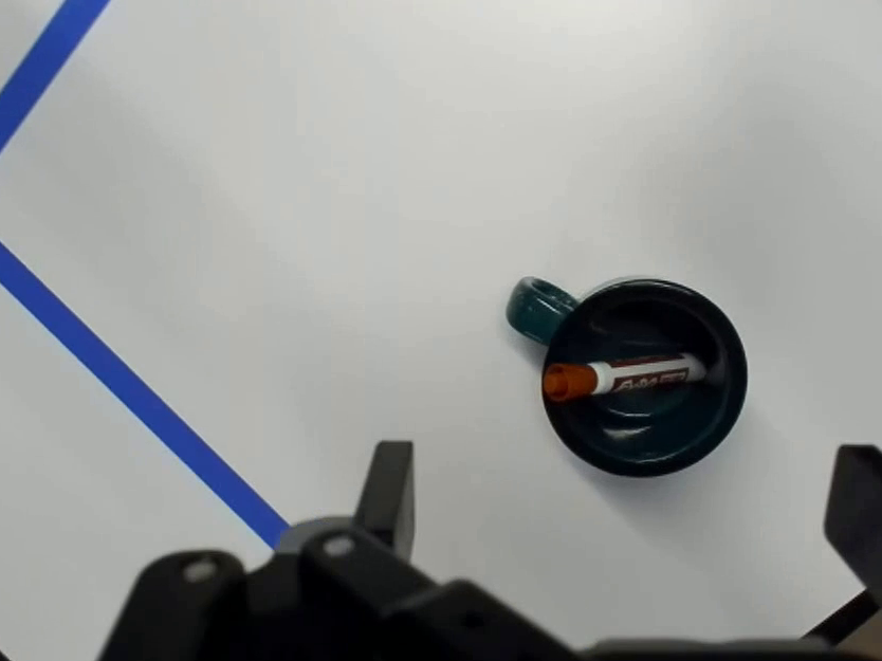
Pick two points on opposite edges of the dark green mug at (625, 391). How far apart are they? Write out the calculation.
Actual size ≈ 10.3 cm
Edges: (625, 475), (627, 279)
Size in the image = sqrt((627 - 625)^2 + (475 - 279)^2) = 196 px
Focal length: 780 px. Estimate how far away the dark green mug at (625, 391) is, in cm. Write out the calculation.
Distance from the camera = focal length * actual size / size in the image = 780 * 10.3 / 196 = 41.0 cm
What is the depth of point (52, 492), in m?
0.575
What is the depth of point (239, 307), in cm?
52.4
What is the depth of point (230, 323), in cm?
52.7
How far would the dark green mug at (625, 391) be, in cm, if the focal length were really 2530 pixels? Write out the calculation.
Distance from the camera = focal length * actual size / size in the image = 2530 * 10.3 / 196 = 133.0 cm
